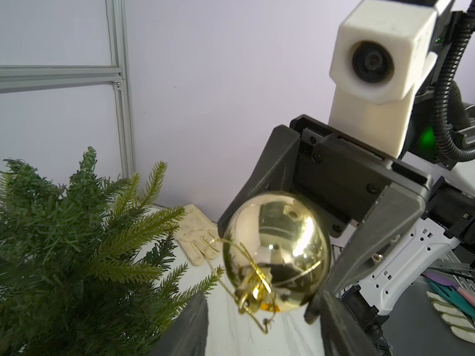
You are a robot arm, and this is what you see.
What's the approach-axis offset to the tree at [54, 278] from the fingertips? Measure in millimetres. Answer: 76 mm
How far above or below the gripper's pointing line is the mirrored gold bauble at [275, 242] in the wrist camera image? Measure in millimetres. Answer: Up 20 mm
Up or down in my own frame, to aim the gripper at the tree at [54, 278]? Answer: Down
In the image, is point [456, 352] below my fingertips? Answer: Yes
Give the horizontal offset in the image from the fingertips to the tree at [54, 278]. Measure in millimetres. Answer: Left 192 mm
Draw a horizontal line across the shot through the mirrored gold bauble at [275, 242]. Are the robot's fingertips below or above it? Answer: Below
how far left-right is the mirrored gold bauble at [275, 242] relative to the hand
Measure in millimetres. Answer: Right 4 mm
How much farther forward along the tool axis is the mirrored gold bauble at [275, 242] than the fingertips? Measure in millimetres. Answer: 14 mm
